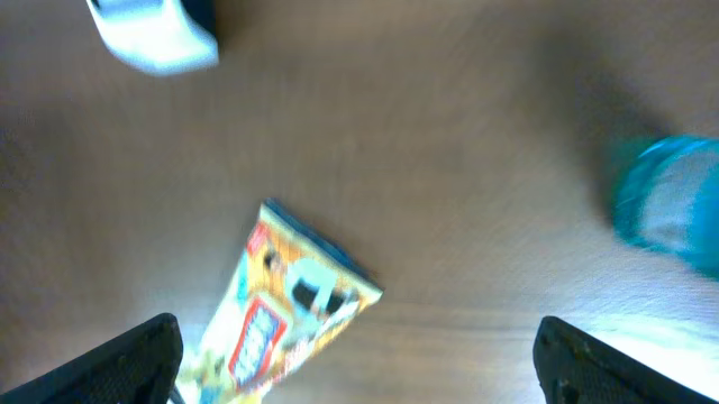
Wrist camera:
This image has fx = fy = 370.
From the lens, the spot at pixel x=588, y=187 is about 275 mm away.
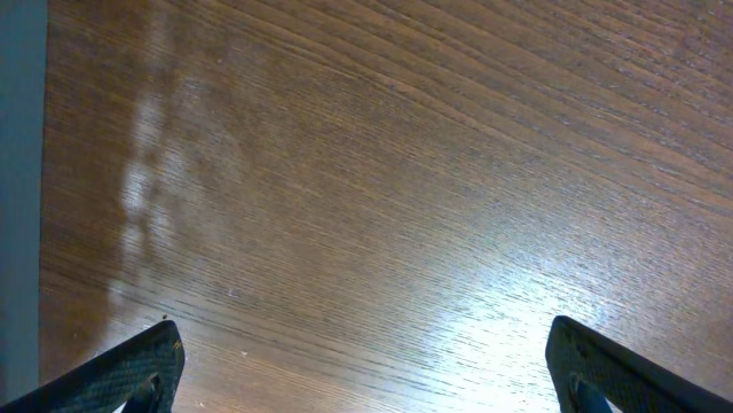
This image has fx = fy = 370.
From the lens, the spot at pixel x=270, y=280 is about 203 mm away.
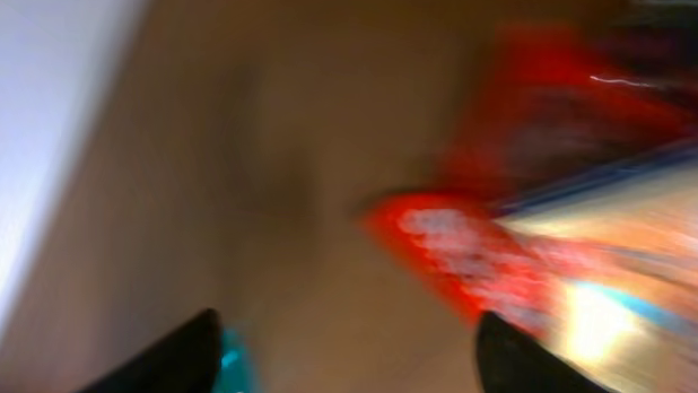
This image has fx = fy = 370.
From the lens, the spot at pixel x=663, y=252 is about 190 mm away.
